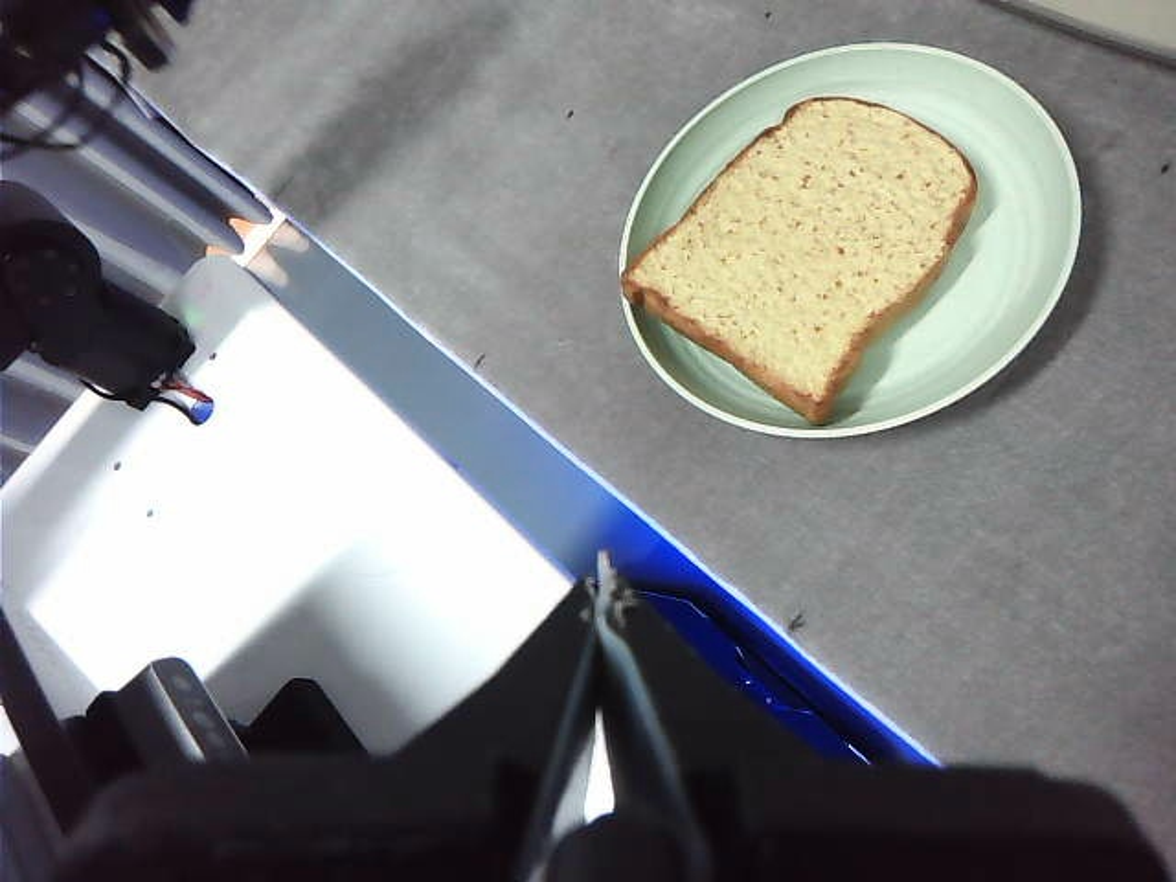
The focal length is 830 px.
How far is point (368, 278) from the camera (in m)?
0.501
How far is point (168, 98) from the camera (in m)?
0.640
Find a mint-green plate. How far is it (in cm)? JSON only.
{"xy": [1006, 274], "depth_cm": 35.5}
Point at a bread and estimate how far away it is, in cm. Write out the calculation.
Location: (827, 228)
Endpoints: (718, 356), (901, 114)
Apparent size = √((901 − 718)² + (356 − 114)²) = 303 px
Real size ≈ 14.0 cm
Depth = focal length × real size / apparent size = 830 × 14.0 / 303 = 38.3 cm
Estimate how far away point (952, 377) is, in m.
0.345
